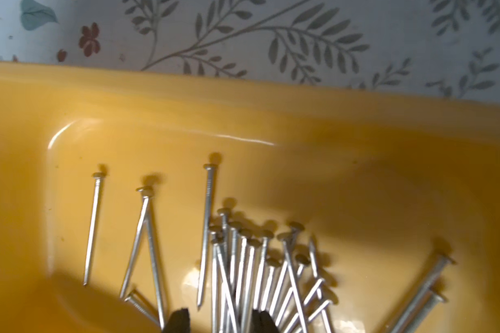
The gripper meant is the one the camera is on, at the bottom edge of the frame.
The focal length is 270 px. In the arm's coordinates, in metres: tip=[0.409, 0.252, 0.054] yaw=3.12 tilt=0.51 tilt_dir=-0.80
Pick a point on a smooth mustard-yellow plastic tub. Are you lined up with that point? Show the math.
Smooth mustard-yellow plastic tub: at (401, 176)
Spot straight below the gripper: (255, 271)
Gap right in the image: about 0.057 m
Gap up in the image: about 0.047 m
Image right, in the arm's axes = (cos(yaw), sin(yaw)) = (cos(3.12), sin(3.12)) = (-1.000, 0.022)
Image up, in the arm's axes = (-sin(yaw), cos(yaw)) = (-0.022, -1.000)
Move = gap right * image right + gap up * image up = 0.057 * (-1.000, 0.022) + 0.047 * (-0.022, -1.000) = (-0.058, -0.046) m
Target = tip + move = (0.409, 0.252) + (-0.058, -0.046) = (0.351, 0.206) m
Length of the move = sqrt((-0.058)^2 + (-0.046)^2) = 0.074 m
Lined up (within 0.02 m)? 0.074 >= 0.02, so no
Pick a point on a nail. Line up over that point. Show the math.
Nail: at (96, 176)
Spot straight below the gripper: (255, 271)
Gap right in the image: about -0.091 m
Gap up in the image: about 0.039 m
Image right, in the arm's axes = (cos(yaw), sin(yaw)) = (cos(3.12), sin(3.12)) = (-1.000, 0.022)
Image up, in the arm's axes = (-sin(yaw), cos(yaw)) = (-0.022, -1.000)
Move = gap right * image right + gap up * image up = -0.091 * (-1.000, 0.022) + 0.039 * (-0.022, -1.000) = (0.090, -0.041) m
Target = tip + move = (0.409, 0.252) + (0.090, -0.041) = (0.499, 0.211) m
Length of the move = sqrt(0.090^2 + (-0.041)^2) = 0.099 m
Lined up before moving (within 0.02 m)? 0.099 >= 0.02, so no
